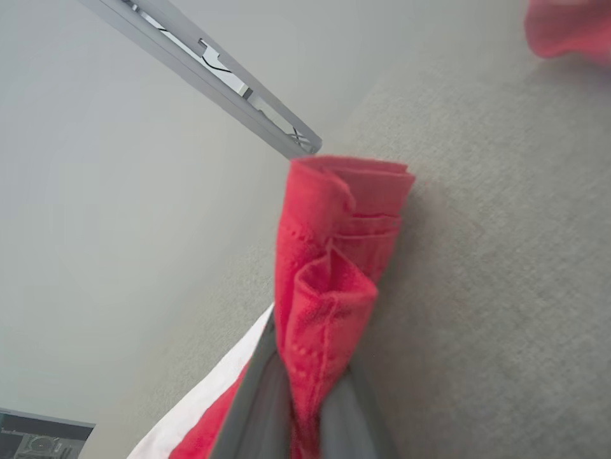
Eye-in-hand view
Quick check: how far is the point at (571, 259) from the point at (496, 383), in cm? Answer: 4.6 centimetres
From the camera, how far is the point at (469, 429), in cm? Answer: 9.6 centimetres
Let me know the depth of the point at (521, 56). In cm, please. Answer: 15.6 centimetres
